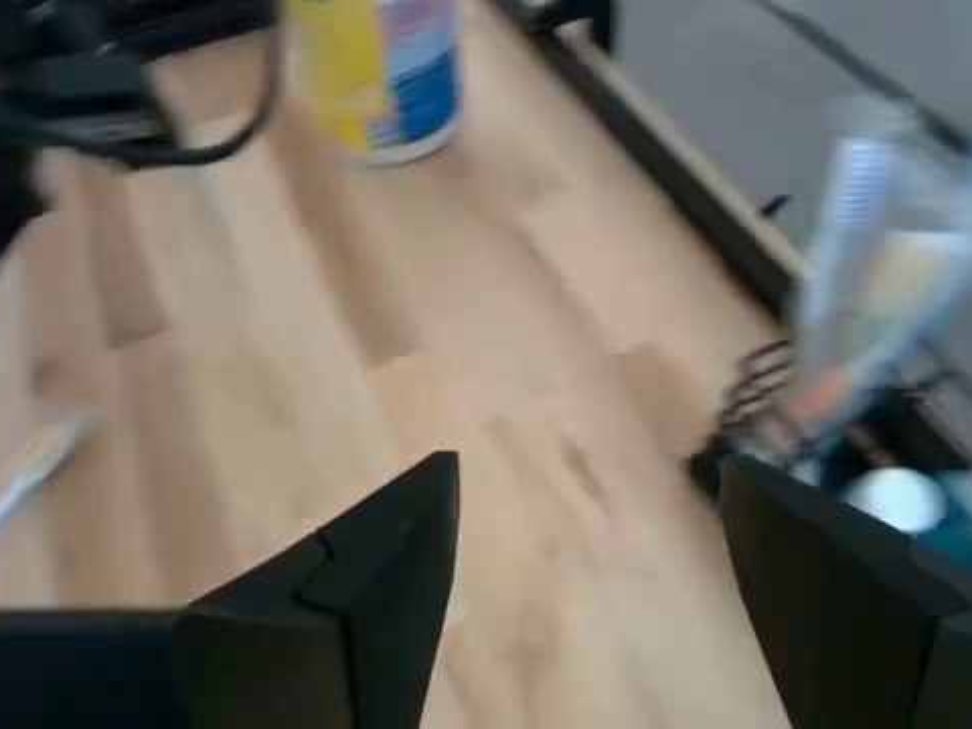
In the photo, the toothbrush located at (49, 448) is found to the left of the gripper.
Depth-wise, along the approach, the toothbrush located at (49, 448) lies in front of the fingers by 21.4 centimeters.
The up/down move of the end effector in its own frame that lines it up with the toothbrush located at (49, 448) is 10.8 centimeters down.
